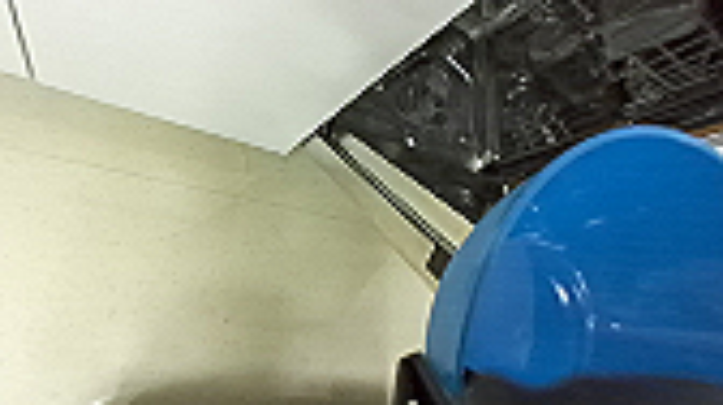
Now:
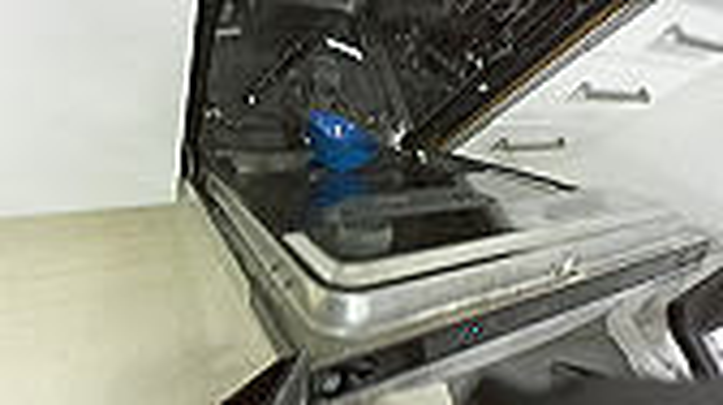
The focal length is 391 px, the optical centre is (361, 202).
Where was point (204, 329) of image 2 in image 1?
[267, 277]
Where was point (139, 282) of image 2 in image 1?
[227, 214]
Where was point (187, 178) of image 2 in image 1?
[320, 137]
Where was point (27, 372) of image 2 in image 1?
[115, 261]
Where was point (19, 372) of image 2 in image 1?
[108, 258]
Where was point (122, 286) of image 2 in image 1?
[212, 212]
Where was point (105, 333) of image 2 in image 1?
[187, 250]
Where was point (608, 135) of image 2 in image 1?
hidden
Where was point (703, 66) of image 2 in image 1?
out of view
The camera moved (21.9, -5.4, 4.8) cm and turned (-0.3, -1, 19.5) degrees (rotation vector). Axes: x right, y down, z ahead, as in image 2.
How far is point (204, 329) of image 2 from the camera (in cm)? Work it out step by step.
In image 1: (267, 277)
Lens distortion: small
Corrected for the turn = (267, 277) rotated by (0.3, 1, -19.5) degrees = (304, 300)
Parallax in x = 304 - 204 = 100 px
Pixels from centre = 304 - 361 = -57 px
Depth = (focal length × move right - pixels from centre × move ahead) / parallax = (391 × 21.9 - (-57) × 4.8) / 100 = (8562.9 - (-273.6)) / 100 = 8836.5 / 100 = 88.4 cm
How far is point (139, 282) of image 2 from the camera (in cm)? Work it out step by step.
In image 1: (227, 214)
Lens distortion: small
Corrected for the turn = (227, 214) rotated by (0.3, 1, -19.5) degrees = (246, 255)
Parallax in x = 246 - 139 = 107 px
Pixels from centre = 246 - 361 = -115 px
Depth = (focal length × move right - pixels from centre × move ahead) / parallax = (391 × 21.9 - (-115) × 4.8) / 107 = (8562.9 - (-552)) / 107 = 9114.9 / 107 = 85.2 cm
